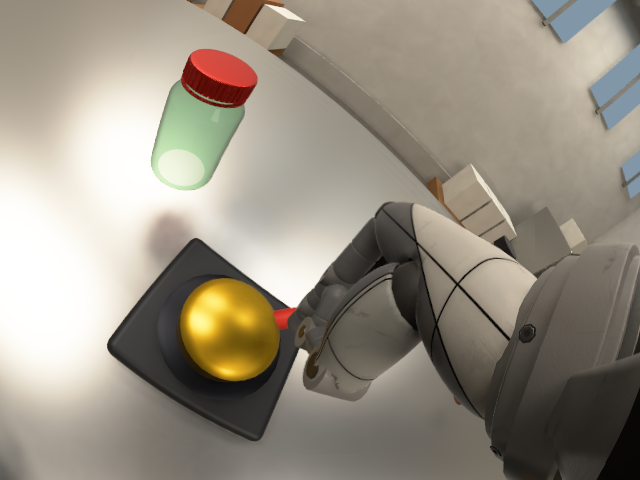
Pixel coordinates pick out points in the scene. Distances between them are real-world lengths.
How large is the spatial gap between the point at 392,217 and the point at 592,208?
505.6 centimetres

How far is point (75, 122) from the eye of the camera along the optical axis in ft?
0.667

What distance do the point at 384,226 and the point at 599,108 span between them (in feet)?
14.401

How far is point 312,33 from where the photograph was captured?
2.777m

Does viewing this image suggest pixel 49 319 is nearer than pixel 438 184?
Yes

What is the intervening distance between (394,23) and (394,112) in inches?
46.17

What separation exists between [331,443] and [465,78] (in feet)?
11.937

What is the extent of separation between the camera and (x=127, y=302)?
17.8cm

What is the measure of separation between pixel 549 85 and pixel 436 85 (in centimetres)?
155.1

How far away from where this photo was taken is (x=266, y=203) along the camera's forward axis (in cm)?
32.7

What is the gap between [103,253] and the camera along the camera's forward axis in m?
0.181

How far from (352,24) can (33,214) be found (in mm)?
3606

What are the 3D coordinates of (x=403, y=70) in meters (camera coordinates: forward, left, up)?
(2.787, -1.016, 2.062)

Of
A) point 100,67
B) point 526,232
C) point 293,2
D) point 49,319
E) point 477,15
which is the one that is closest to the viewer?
point 49,319

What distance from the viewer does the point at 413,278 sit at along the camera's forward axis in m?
0.082

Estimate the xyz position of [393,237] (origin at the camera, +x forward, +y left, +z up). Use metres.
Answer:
(0.106, -0.029, 0.001)

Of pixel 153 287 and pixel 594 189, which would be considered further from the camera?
pixel 594 189

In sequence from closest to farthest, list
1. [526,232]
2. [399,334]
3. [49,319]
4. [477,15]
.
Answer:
[399,334]
[49,319]
[477,15]
[526,232]

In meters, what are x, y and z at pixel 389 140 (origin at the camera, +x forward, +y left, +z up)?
(3.385, -0.919, 1.316)

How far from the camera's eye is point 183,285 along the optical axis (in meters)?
0.195

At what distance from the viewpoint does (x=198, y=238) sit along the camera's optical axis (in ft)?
0.765

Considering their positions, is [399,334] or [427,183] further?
[427,183]

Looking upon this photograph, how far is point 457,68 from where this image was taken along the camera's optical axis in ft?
8.332
